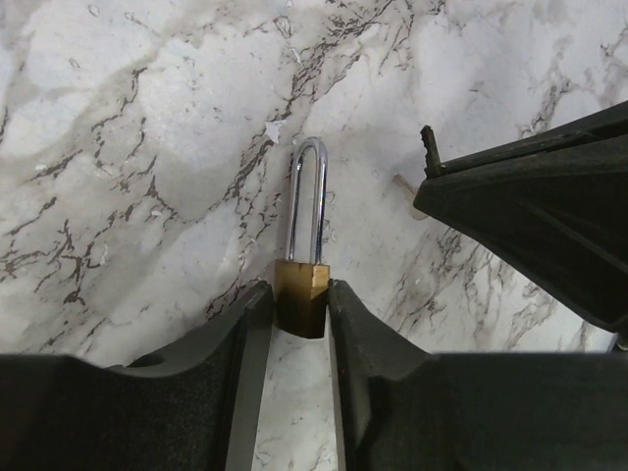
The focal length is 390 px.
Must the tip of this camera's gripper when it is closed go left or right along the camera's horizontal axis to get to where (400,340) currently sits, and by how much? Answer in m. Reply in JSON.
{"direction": "right", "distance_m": 0.026}

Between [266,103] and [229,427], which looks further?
[266,103]

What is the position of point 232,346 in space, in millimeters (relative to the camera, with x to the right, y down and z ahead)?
(-19, 24, 87)

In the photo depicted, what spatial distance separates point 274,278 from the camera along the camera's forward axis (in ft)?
0.50

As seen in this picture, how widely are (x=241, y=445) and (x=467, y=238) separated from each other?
177 mm

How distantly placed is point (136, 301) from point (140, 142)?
5.4 cm

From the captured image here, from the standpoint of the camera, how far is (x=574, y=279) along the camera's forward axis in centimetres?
13.1

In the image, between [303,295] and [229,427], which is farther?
[303,295]

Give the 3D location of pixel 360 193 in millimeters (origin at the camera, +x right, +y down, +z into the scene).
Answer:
(20, -22, 179)

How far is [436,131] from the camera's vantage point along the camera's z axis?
0.20m

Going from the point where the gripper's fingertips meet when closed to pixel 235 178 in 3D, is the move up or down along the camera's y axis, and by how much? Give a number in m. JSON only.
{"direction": "up", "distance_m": 0.042}

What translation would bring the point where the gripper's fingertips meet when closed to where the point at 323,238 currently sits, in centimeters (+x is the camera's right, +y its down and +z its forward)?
(1.0, -1.9, 2.0)

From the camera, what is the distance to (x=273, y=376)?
6.22 inches

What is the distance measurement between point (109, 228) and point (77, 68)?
51 mm

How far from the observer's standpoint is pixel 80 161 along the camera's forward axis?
0.12 metres

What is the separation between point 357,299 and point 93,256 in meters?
0.09

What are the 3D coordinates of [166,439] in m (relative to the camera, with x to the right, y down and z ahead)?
(-0.021, 0.027, 0.052)

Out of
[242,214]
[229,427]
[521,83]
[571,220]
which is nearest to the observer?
[229,427]

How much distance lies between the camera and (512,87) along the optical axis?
240 mm

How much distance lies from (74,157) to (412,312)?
16.2 centimetres

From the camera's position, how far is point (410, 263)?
0.20 m

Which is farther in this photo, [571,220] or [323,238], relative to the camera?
[323,238]

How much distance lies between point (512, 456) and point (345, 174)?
0.501 feet

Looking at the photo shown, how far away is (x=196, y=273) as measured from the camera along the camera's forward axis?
140mm

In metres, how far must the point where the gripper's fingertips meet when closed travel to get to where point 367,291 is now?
0.05

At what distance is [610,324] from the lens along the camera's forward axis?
0.12 m

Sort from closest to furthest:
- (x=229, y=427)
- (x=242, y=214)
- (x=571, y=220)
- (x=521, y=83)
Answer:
1. (x=229, y=427)
2. (x=571, y=220)
3. (x=242, y=214)
4. (x=521, y=83)
